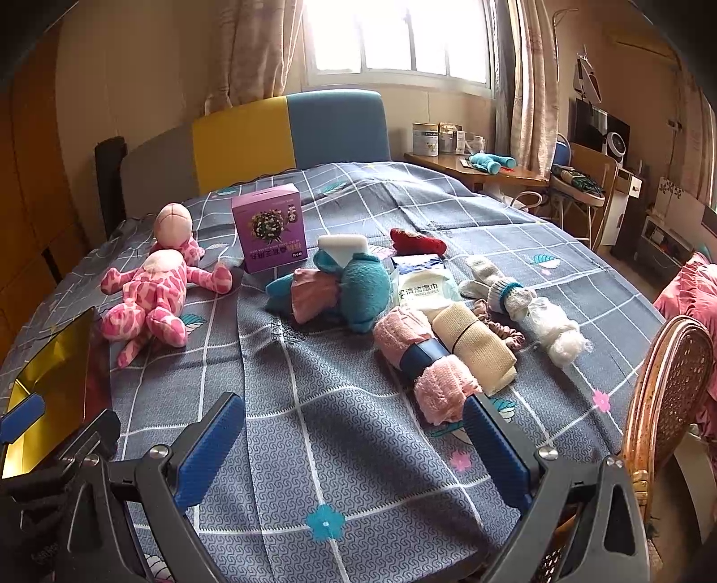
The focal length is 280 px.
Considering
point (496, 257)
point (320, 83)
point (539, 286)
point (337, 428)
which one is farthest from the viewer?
point (320, 83)

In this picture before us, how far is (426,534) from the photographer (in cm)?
14.0

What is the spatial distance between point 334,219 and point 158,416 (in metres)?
0.498

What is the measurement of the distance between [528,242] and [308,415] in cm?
52.2

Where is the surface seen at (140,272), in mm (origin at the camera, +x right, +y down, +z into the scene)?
(-287, -56, 288)

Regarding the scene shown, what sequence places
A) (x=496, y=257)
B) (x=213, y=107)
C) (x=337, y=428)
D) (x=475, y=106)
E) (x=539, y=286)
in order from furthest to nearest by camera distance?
(x=475, y=106) > (x=213, y=107) > (x=496, y=257) > (x=539, y=286) > (x=337, y=428)

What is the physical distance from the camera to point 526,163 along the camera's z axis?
3.765 ft

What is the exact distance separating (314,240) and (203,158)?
71.4cm

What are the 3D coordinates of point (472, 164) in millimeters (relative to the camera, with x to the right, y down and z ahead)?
(483, -601, 920)

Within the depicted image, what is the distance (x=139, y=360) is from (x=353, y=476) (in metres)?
0.308

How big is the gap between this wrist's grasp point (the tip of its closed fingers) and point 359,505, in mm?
106

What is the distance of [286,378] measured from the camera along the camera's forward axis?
251 millimetres

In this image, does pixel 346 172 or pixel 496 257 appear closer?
pixel 496 257

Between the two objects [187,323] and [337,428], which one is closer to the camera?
[337,428]

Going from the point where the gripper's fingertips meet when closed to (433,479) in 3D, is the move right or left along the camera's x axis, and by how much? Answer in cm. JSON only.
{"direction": "right", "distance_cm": 5.5}

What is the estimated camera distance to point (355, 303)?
0.295 metres

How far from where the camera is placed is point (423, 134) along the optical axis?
1.056m

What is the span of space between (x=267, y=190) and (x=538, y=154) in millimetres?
1515

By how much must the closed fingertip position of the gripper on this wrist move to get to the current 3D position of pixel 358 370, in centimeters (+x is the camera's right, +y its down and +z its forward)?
(0.5, 1.9, 13.8)

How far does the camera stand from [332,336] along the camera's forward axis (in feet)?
1.000

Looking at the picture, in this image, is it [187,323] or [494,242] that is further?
[494,242]

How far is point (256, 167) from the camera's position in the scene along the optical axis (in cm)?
85.4

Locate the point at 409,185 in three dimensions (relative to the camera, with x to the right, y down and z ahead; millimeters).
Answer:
(138, -308, 603)

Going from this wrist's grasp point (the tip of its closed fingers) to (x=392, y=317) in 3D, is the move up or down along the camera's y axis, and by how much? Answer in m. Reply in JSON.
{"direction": "up", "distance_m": 0.032}

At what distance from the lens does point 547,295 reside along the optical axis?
0.332 metres

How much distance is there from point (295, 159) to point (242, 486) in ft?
3.256

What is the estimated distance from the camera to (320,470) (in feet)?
0.611
